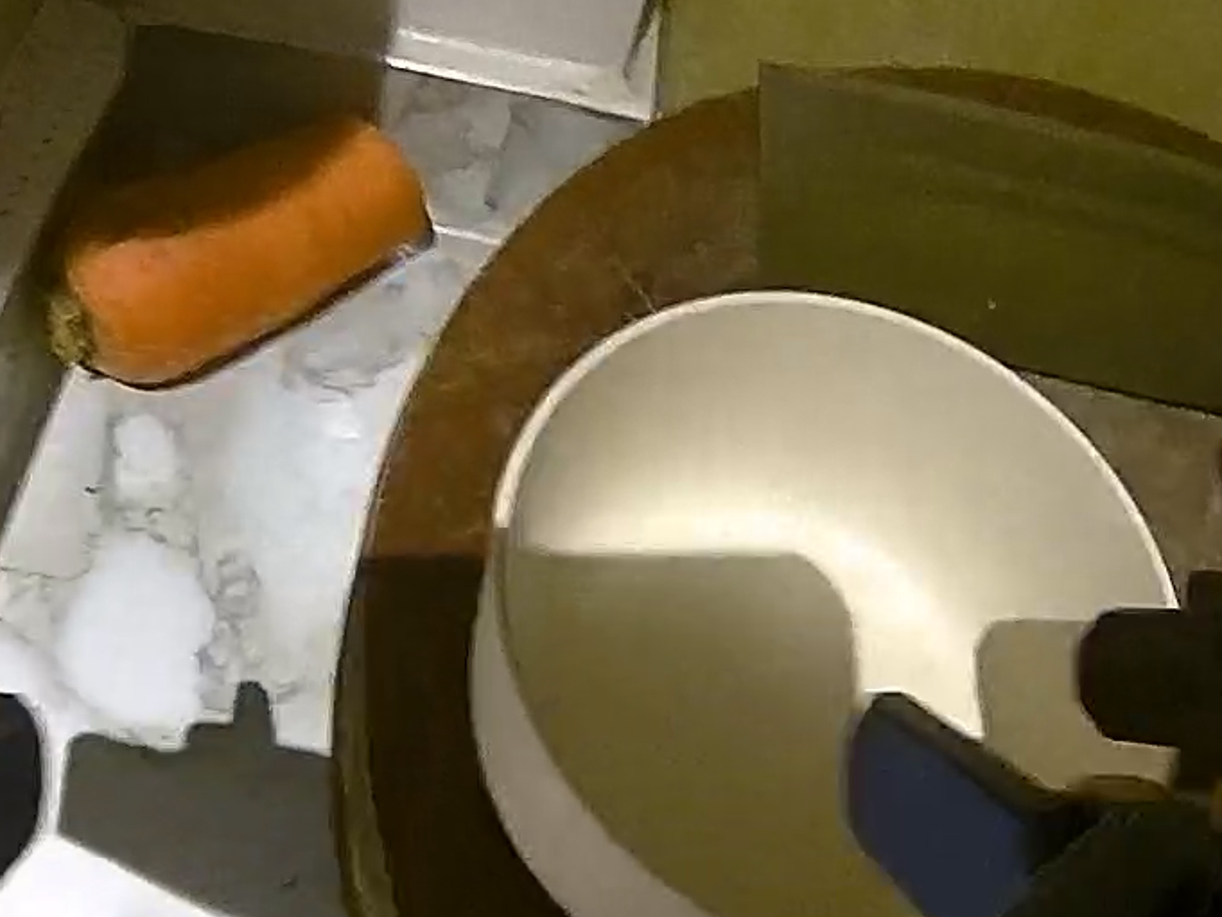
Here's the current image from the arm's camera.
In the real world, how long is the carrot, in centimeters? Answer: 9.9 cm
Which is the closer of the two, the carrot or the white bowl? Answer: The white bowl
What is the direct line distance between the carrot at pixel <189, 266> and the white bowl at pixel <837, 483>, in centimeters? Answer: 16.1 cm
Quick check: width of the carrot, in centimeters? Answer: 4.5 cm
